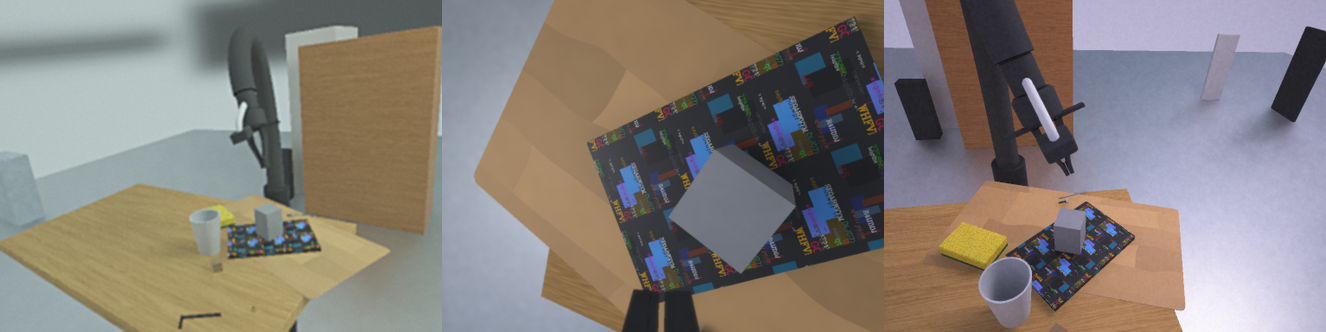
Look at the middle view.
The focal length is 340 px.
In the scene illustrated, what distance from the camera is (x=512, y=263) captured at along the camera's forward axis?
4.415 feet

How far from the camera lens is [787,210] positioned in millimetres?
179

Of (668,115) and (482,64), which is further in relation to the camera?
(482,64)

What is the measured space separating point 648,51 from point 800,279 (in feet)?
0.708

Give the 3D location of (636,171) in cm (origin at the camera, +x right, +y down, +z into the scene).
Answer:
(-2.3, 0.5, 28.5)

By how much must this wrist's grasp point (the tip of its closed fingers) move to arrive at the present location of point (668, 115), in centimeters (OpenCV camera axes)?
(0.5, -8.0, 18.1)

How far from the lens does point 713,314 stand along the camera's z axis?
28.8cm

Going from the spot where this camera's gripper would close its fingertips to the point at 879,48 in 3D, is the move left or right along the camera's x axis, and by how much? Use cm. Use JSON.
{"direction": "right", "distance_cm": 14.6}

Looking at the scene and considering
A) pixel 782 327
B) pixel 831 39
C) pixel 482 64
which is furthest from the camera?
pixel 482 64

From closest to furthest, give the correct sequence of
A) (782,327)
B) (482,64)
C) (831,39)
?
1. (831,39)
2. (782,327)
3. (482,64)

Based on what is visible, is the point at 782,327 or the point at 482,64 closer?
the point at 782,327

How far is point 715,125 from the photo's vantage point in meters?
0.259

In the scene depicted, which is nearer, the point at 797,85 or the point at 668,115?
the point at 797,85

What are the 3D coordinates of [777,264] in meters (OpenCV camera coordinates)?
(0.085, 0.073, 0.255)

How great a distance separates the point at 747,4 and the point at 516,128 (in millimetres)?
237

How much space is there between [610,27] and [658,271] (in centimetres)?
21.0

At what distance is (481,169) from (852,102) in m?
0.342

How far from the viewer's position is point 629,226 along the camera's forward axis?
0.292 meters

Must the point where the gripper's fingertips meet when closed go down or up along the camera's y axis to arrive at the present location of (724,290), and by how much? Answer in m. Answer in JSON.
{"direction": "down", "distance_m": 0.062}

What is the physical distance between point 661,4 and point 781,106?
0.127 metres

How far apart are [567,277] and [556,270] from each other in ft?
0.046

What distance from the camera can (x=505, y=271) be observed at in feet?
4.469

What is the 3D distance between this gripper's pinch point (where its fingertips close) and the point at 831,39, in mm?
217

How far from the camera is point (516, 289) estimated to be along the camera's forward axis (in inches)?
53.25

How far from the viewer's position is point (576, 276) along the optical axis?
33.1 cm

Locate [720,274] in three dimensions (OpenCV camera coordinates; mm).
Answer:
(45, 85, 270)

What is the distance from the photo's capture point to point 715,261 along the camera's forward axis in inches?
10.65
